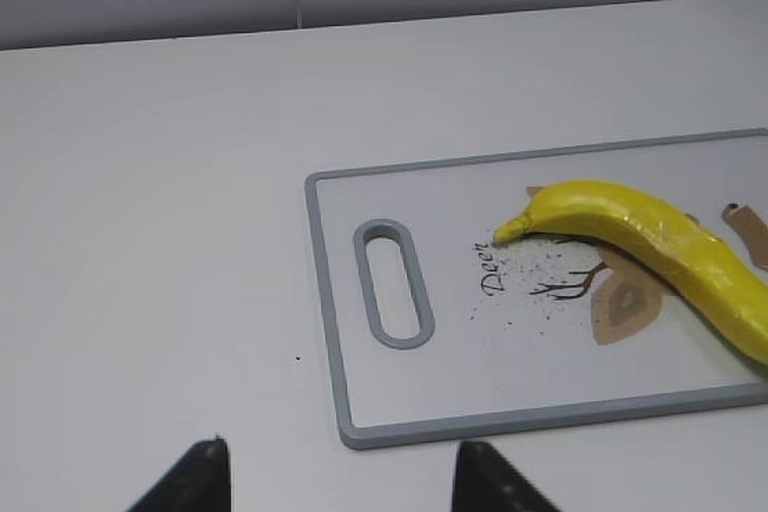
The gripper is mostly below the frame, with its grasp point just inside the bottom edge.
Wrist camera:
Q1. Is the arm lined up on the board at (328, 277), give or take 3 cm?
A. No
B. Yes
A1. A

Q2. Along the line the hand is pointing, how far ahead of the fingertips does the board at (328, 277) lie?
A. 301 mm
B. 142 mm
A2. A

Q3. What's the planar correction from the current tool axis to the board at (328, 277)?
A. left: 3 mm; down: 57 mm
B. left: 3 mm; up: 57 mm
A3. A

